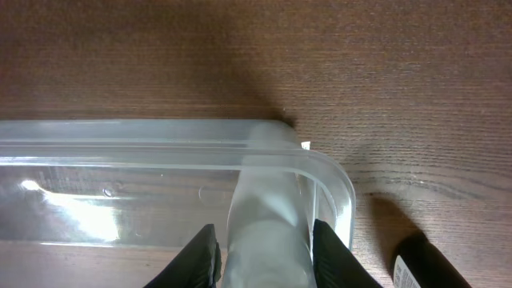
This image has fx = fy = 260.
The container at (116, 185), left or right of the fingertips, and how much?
Left: 112 millimetres
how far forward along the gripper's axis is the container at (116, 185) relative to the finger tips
Approximately 103 millimetres
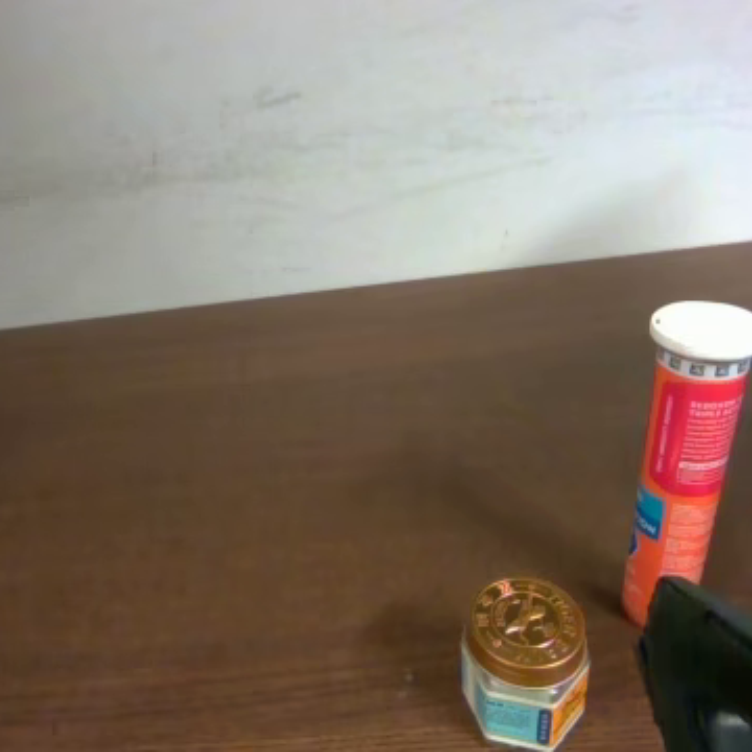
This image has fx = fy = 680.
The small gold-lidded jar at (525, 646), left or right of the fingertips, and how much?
Right: 66 millimetres
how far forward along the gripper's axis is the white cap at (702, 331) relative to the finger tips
Approximately 134 millimetres
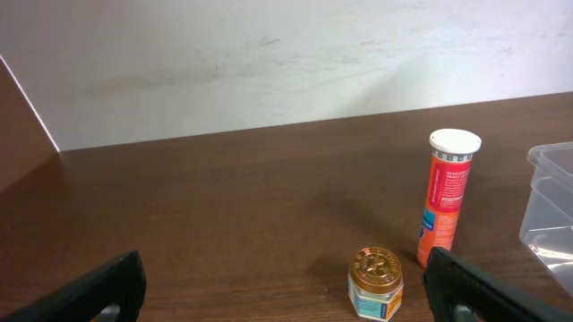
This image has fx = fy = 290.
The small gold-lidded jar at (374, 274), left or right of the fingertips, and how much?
Right: 67 millimetres
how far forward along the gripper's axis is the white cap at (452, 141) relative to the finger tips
Approximately 133 millimetres
